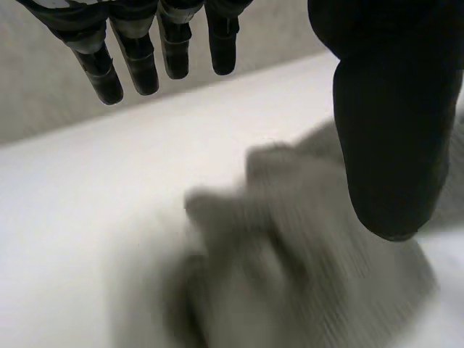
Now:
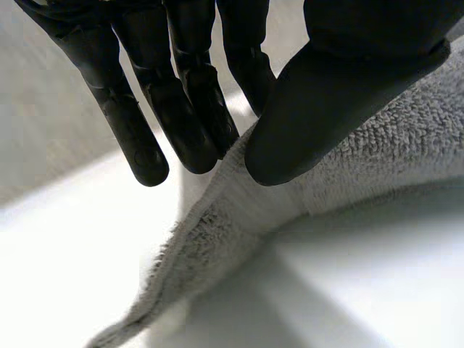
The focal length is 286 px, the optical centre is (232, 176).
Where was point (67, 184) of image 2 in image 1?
[40, 145]
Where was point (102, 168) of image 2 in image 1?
[73, 137]
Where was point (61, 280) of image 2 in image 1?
[33, 222]
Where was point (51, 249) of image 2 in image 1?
[26, 199]
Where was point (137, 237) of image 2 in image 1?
[94, 200]
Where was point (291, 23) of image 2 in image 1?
[259, 35]
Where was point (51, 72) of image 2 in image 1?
[36, 43]
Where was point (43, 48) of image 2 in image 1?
[31, 21]
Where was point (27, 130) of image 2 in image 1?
[7, 91]
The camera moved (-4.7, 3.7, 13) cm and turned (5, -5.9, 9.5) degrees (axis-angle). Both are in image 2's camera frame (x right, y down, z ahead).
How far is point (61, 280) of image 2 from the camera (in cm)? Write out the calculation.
In image 1: (33, 222)
Lens distortion: small
Corrected for the turn = (33, 222) rotated by (-5, 5.9, -9.5) degrees = (82, 273)
Disparity in x = 82 − 61 = 21 px
Pixels from centre = 82 − 232 = -150 px
Depth = (focal length × move right − pixels from centre × move ahead) ÷ disparity = (286 × (-4.7) − (-150) × 13) ÷ 21 = (-1344.2 − (-1950)) ÷ 21 = 605.8 ÷ 21 = 28.8 cm
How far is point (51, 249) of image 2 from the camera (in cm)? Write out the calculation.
In image 1: (26, 199)
Lens distortion: small
Corrected for the turn = (26, 199) rotated by (-5, 5.9, -9.5) degrees = (73, 252)
Disparity in x = 73 − 51 = 22 px
Pixels from centre = 73 − 232 = -159 px
Depth = (focal length × move right − pixels from centre × move ahead) ÷ disparity = (286 × (-4.7) − (-159) × 13) ÷ 22 = (-1344.2 − (-2067)) ÷ 22 = 722.8 ÷ 22 = 32.9 cm
